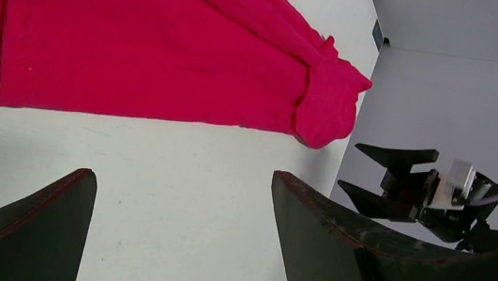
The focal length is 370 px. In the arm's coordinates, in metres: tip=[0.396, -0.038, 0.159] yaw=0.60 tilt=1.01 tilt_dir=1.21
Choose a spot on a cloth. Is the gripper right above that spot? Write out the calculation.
Cloth: at (130, 14)
Going straight down, the gripper lands at: (11, 113)
Error right in the image: about 0.094 m
Error up in the image: about 0.056 m
Image right, in the arm's axes = (cos(yaw), sin(yaw)) = (cos(0.60), sin(0.60)) = (0.825, 0.565)
Image up, in the arm's axes = (-sin(yaw), cos(yaw)) = (-0.565, 0.825)
Move = error right * image right + error up * image up = 0.094 * (0.825, 0.565) + 0.056 * (-0.565, 0.825) = (0.046, 0.099) m
Goal = tip + move = (0.396, -0.038) + (0.046, 0.099) = (0.442, 0.061) m
Length of the move = sqrt(0.046^2 + 0.099^2) = 0.109 m
Lined up (within 0.02 m)? 0.109 >= 0.02, so no
